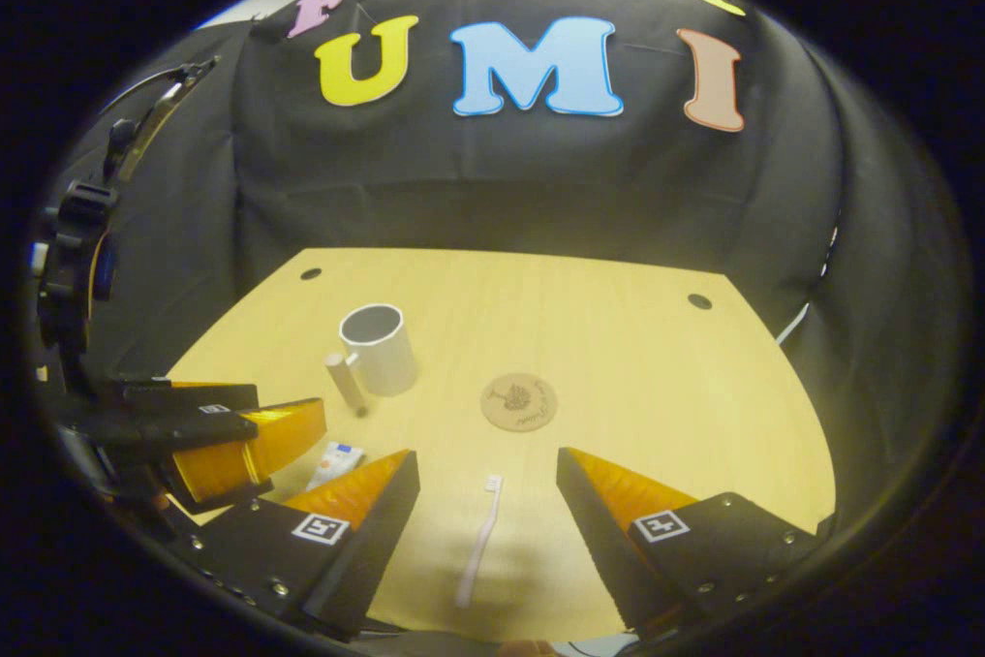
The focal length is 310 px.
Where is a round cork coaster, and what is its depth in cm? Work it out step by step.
Position in the image: (519, 396)
Edge pixels: (480, 402), (556, 402)
Size in the image = 556 - 480 = 76 px
Actual size ≈ 8.9 cm
Distance = focal length × actual size / size in the image = 310 × 8.9 / 76 = 36.3 cm
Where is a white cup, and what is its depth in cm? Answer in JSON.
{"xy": [373, 326], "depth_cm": 36.3}
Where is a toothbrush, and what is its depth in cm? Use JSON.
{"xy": [494, 479], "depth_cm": 26.8}
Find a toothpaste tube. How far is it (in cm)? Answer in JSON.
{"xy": [343, 456], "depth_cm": 25.3}
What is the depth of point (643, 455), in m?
0.28
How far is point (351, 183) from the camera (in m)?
0.68
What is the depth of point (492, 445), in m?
0.30
